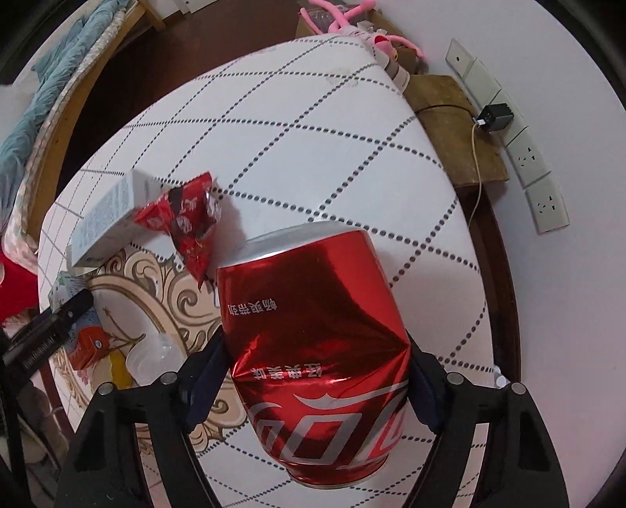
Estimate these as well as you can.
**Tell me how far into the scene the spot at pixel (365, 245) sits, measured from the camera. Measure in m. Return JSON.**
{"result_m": 0.083}

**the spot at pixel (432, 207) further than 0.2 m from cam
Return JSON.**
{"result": false}

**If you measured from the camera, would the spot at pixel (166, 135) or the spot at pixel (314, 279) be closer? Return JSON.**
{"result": "spot at pixel (314, 279)"}

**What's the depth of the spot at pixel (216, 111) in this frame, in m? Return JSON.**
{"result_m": 0.155}

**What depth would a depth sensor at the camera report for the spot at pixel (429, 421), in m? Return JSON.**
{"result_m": 0.062}

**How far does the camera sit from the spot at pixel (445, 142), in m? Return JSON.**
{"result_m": 0.344}

